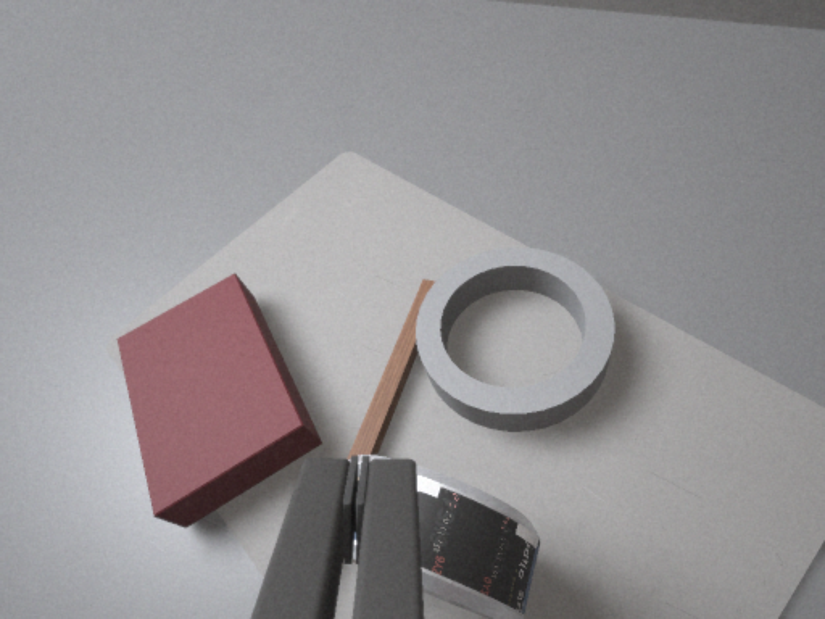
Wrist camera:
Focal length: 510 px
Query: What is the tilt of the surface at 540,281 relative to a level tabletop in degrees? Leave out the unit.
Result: 90
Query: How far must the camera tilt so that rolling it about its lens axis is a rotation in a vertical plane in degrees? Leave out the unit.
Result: 54
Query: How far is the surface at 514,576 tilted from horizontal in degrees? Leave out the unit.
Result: 64
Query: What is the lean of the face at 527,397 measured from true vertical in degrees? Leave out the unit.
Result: 90
